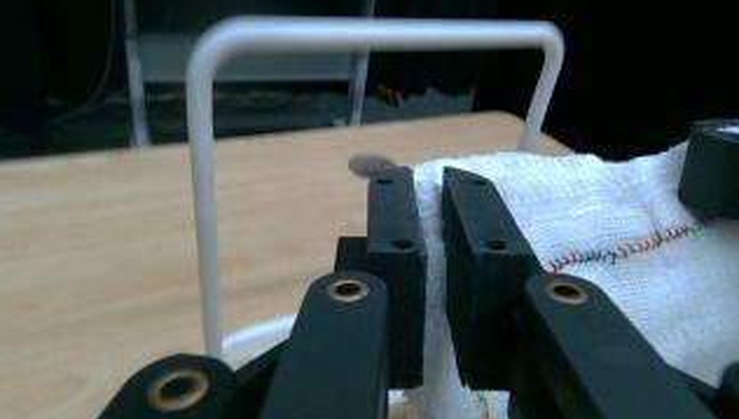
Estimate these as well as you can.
What's the camera depth reading for the surface at 482,328 in cm?
=> The z-distance from the camera to the surface at 482,328 is 7.8cm.
Is it more than 16cm from the camera to the towel at 592,242? Return a boolean.
=> false
What's the depth to the surface at 277,197 in cm?
=> The depth of the surface at 277,197 is 42.0cm.
